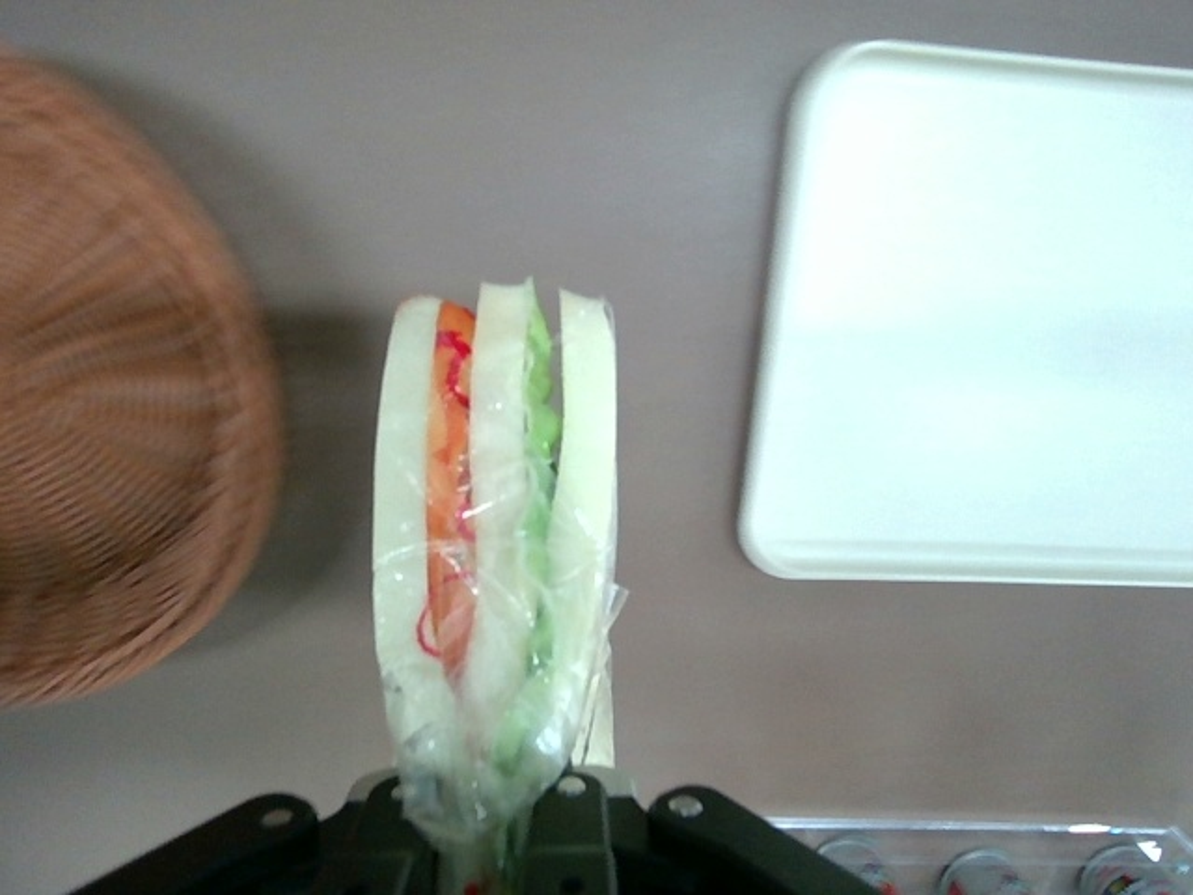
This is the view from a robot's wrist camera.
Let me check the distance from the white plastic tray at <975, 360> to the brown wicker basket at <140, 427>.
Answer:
42.5 cm
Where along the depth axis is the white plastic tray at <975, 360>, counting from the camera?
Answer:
38.3 cm
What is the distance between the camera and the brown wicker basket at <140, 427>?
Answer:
34.7 cm
